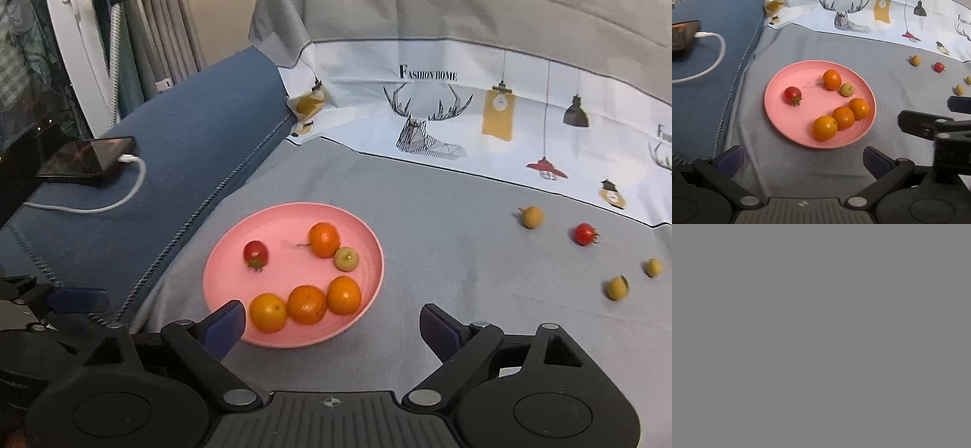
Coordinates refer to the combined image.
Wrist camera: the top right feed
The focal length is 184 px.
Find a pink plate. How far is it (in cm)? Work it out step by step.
Location: (785, 125)
Opposite edges: (763, 97), (876, 112)
Span in pixels = √((876 - 763)² + (112 - 97)²) = 114 px
Actual span ≈ 19.8 cm
Distance = focal length · actual span / span in pixels = 184 · 19.8 / 114 = 32.0 cm
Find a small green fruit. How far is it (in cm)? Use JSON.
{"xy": [846, 89], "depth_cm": 34.5}
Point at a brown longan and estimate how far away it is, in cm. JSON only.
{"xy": [915, 60], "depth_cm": 43.1}
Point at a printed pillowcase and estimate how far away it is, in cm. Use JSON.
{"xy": [883, 10], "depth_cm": 57.0}
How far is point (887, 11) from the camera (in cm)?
57.0
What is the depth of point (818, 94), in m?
0.35
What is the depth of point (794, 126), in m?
0.30
